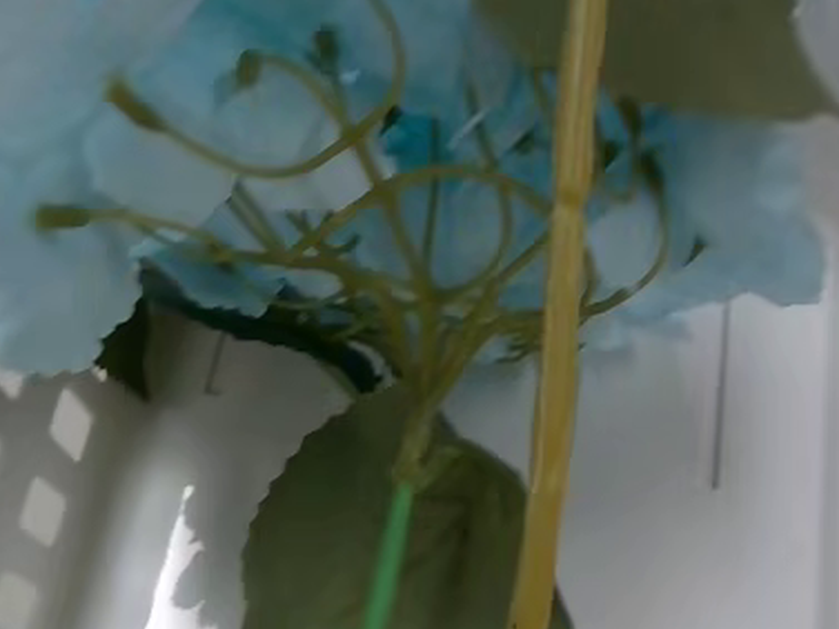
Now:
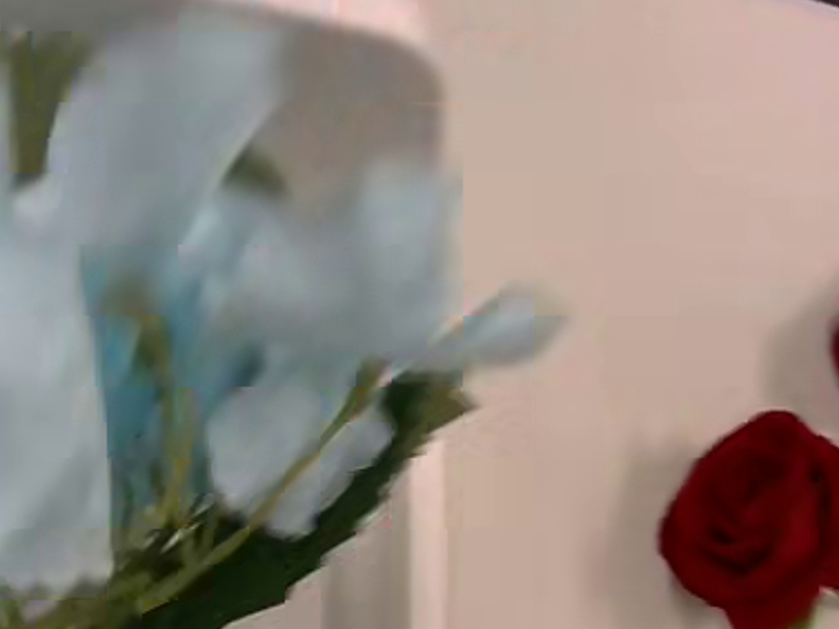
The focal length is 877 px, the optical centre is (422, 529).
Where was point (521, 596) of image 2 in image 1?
out of view
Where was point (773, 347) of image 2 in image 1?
out of view
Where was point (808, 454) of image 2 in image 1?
out of view
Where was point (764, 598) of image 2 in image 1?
out of view
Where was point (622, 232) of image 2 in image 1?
out of view
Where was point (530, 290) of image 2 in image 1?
out of view
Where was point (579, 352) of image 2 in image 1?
out of view
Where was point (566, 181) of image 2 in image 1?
out of view
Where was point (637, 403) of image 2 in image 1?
out of view
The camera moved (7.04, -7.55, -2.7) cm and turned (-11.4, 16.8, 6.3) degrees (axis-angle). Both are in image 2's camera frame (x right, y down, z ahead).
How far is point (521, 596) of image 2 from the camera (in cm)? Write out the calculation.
Same point in image 1: out of view, so can't triangulate
Estimated depth ≈ 34.6 cm
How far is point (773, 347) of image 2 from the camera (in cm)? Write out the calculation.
Same point in image 1: out of view, so can't triangulate
Estimated depth ≈ 40.4 cm
